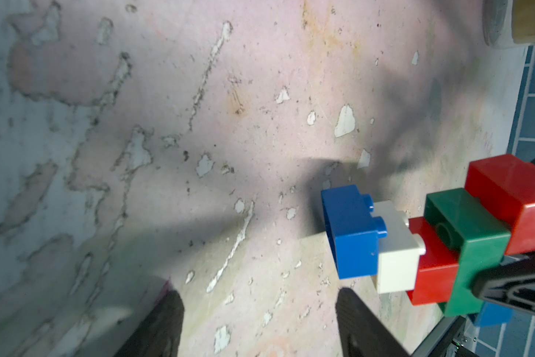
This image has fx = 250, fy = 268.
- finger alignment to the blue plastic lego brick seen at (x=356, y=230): Right by 0.043 m, then up by 0.009 m.
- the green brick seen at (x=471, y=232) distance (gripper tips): 0.107 m.
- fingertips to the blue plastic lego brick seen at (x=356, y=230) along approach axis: 0.022 m.
